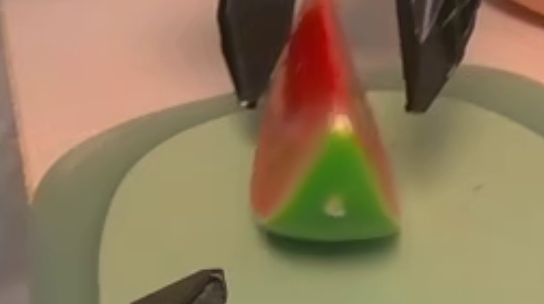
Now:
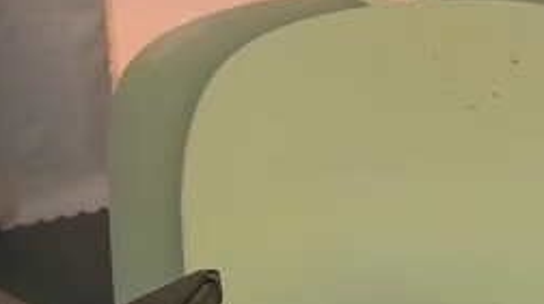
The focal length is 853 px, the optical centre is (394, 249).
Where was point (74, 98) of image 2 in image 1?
out of view
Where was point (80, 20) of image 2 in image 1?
out of view
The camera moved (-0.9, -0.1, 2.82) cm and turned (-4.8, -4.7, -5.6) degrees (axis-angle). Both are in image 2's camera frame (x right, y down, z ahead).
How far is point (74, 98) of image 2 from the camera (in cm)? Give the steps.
In image 1: out of view, so can't triangulate
Estimated depth ≈ 107.3 cm
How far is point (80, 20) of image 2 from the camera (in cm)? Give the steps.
In image 1: out of view, so can't triangulate
Estimated depth ≈ 101.8 cm
